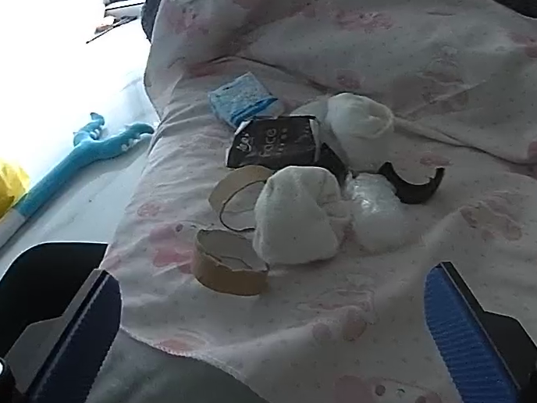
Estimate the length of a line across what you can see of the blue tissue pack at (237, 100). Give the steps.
Physical size ≈ 5.6 cm
Edge pixels: (215, 113), (264, 87)
Size in pixels = √((264 − 215)² + (113 − 87)²) = 55 px
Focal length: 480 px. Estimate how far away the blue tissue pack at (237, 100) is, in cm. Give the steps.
Distance = focal length × physical size / size in pixels = 480 × 5.6 / 55 = 48.9 cm
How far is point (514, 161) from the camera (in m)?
0.38
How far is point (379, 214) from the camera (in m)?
0.30
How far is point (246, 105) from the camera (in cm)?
46.9
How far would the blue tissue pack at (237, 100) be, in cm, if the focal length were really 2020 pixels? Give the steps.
Distance = focal length × physical size / size in pixels = 2020 × 5.6 / 55 = 205.7 cm
